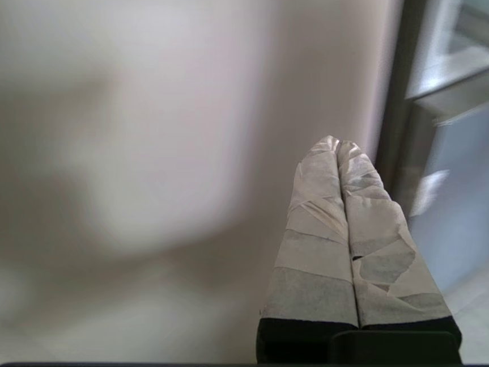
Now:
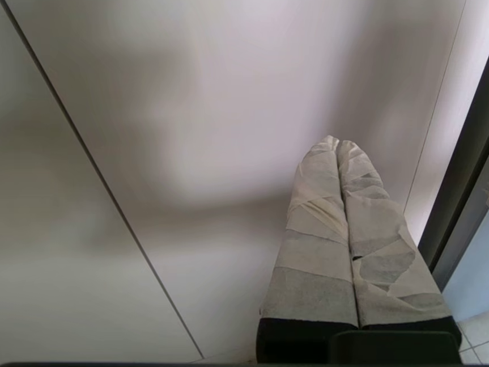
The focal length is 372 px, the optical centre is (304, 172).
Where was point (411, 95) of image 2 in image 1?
[309, 123]
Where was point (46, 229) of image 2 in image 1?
out of view
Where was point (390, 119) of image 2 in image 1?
[292, 151]
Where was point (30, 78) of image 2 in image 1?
out of view
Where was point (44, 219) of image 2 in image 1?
out of view
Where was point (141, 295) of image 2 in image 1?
out of view
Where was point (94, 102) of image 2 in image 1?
out of view
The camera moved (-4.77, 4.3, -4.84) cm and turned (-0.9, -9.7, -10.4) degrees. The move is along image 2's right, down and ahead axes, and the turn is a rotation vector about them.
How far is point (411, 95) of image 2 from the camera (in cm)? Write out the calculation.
In image 1: (309, 123)
Lens distortion: small
With the camera's turn undone = (309, 123) rotated by (0.9, 9.7, 10.4) degrees = (382, 124)
Disparity in x = 382 - 411 = -29 px
Pixels from centre = 382 - 304 = 78 px
Depth = (focal length × move right - pixels from centre × move ahead) / disparity = (372 × (-4.77) - 78 × (-4.84)) / (-29) = (-1774.44 - (-377.52)) / (-29) = -1396.92 / (-29) = 48.2 cm
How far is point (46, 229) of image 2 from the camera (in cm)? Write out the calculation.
In image 1: out of view, so can't triangulate
Depth ≈ 42.6 cm
